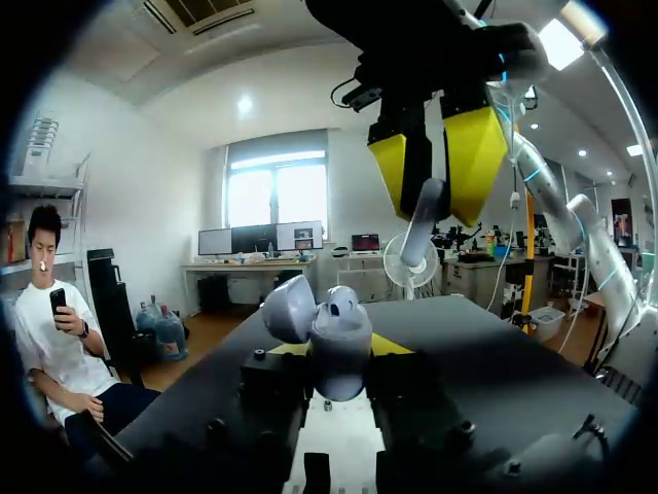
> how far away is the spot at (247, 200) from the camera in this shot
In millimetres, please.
Roughly 2949 mm.
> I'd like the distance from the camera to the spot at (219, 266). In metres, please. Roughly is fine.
Roughly 2.09 m.
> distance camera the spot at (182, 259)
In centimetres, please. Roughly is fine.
Roughly 229 cm.
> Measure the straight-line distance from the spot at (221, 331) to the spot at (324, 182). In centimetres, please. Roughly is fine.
Roughly 229 cm.
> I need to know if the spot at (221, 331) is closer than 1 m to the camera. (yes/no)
No.
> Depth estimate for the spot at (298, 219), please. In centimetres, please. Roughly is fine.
Roughly 293 cm.
